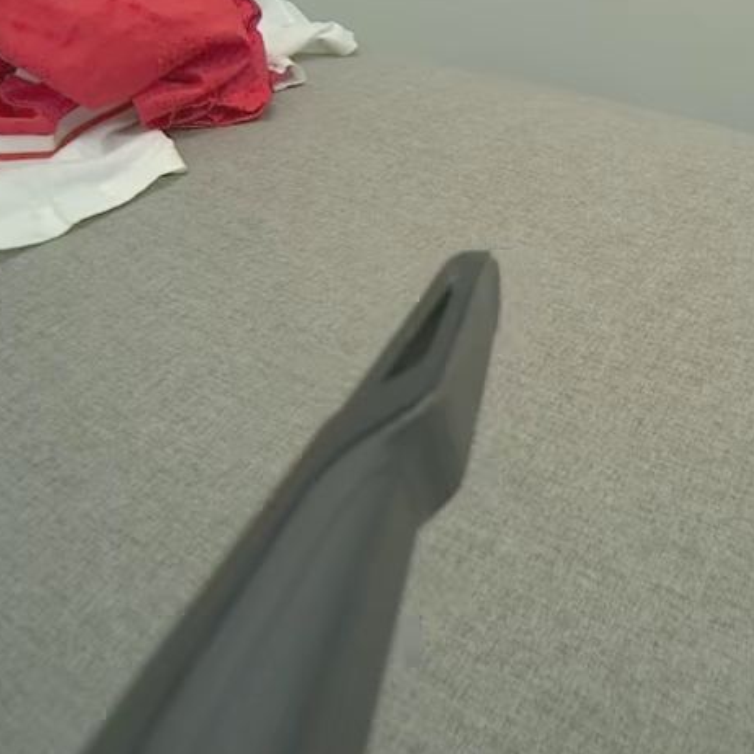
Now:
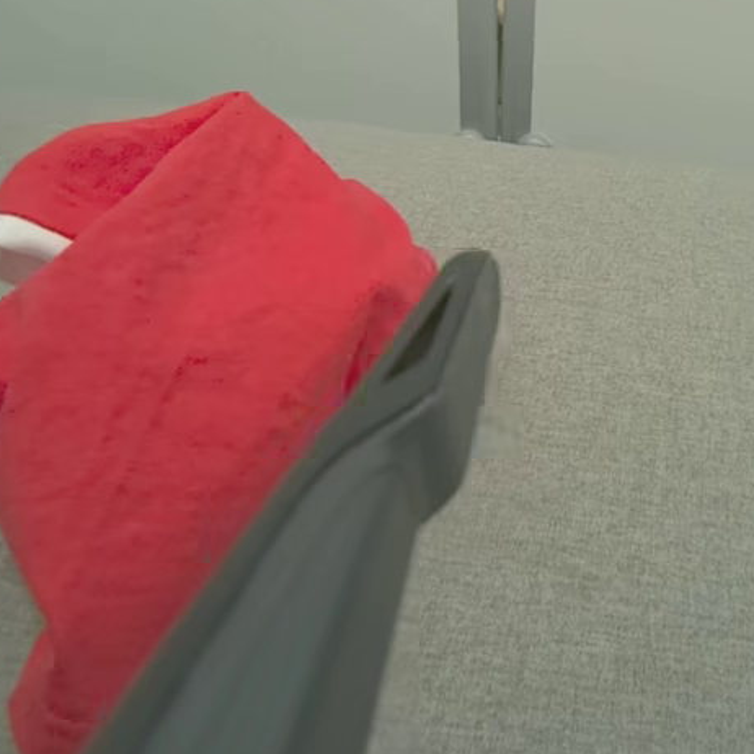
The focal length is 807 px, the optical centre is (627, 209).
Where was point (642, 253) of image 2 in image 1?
out of view
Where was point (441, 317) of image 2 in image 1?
on the gripper
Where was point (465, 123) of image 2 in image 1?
out of view
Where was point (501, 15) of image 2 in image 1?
out of view
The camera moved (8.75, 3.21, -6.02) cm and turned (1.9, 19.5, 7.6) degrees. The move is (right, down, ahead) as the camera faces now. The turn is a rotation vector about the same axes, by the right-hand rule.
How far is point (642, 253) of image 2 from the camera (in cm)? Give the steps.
Same point in image 1: out of view, so can't triangulate
Depth ≈ 38.7 cm
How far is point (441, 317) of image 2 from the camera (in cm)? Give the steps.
Same point in image 1: it moves with the camera, so can't triangulate
Depth ≈ 9.6 cm
